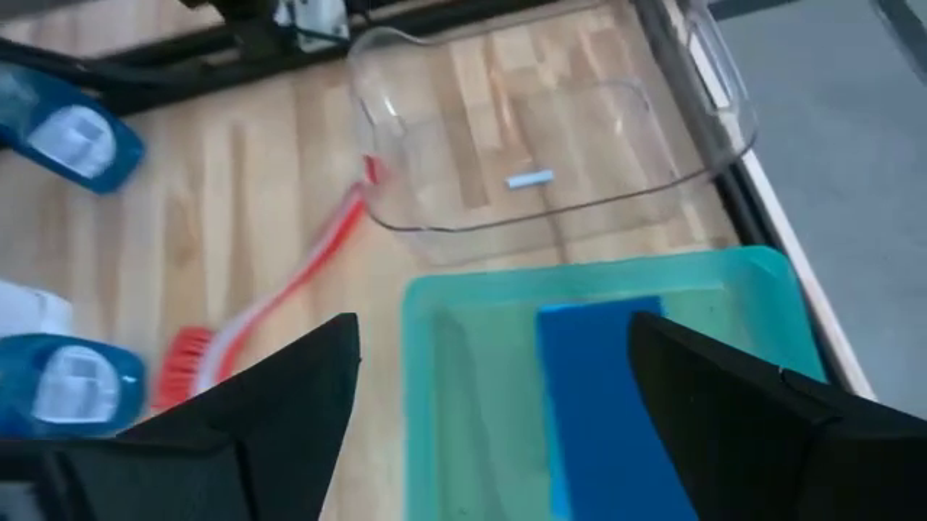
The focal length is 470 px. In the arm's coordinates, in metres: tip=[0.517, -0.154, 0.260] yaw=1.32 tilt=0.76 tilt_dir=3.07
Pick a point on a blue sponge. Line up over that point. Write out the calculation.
Blue sponge: at (601, 391)
Where the gripper would land: (535, 412)
Gap right in the image ≈ 0.035 m
Gap up in the image ≈ 0.001 m
Image right, in the arm's axes = (cos(yaw), sin(yaw)) = (cos(1.32), sin(1.32)) = (0.248, 0.969)
Image up, in the arm's axes = (-sin(yaw), cos(yaw)) = (-0.969, 0.248)
Move = gap right · image right + gap up · image up = 0.035 · (0.248, 0.969) + 0.001 · (-0.969, 0.248) = (0.008, 0.034) m
Target = tip + move = (0.517, -0.154) + (0.008, 0.034) = (0.525, -0.120) m
Distance to move = √(0.008² + 0.034²) = 0.035 m
Lined up before the move (within 0.02 m)? 0.035 ≥ 0.02, so no
